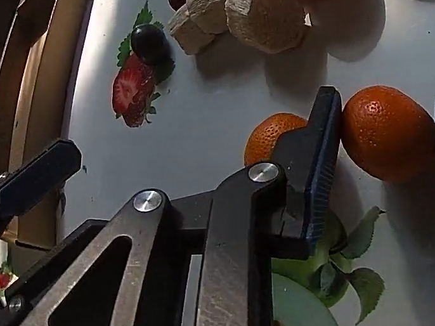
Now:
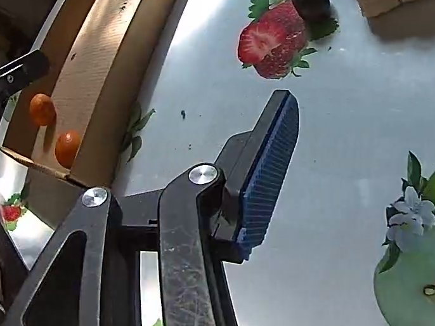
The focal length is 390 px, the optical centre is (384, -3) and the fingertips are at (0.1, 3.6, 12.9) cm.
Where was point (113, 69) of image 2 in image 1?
[30, 137]
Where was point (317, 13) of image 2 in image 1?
[157, 55]
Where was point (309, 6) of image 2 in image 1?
[149, 50]
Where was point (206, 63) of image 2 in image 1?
[95, 117]
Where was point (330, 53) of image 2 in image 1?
[169, 96]
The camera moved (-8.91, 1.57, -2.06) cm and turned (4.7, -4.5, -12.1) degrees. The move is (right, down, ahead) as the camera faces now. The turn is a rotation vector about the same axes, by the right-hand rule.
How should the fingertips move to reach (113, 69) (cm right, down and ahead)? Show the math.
Same point in image 1: (30, 137)
Lens distortion: too large to triangulate
Depth ≈ 23.6 cm
Right of the camera ≈ -20.3 cm
Down from the camera ≈ 5.4 cm
From the fingertips = (right, down, depth) - fingertips = (-20.3, 5.4, 23.6) - (0.1, 3.6, 12.9) = (-20.4, 1.8, 10.7) cm
Between the fingers? no
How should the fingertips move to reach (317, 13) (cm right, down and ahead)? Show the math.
Same point in image 1: (157, 55)
Lens distortion: too large to triangulate
Depth ≈ 23.5 cm
Right of the camera = (x - centre x) · depth / focal length = (317 - 384) · 23.5 / 390 = -4.0 cm
Down from the camera = (y - centre y) · depth / focal length = (13 - (-3)) · 23.5 / 390 = 1.0 cm
From the fingertips = (right, down, depth) - fingertips = (-4.0, 1.0, 23.5) - (0.1, 3.6, 12.9) = (-4.1, -2.6, 10.6) cm
Between the fingers? no
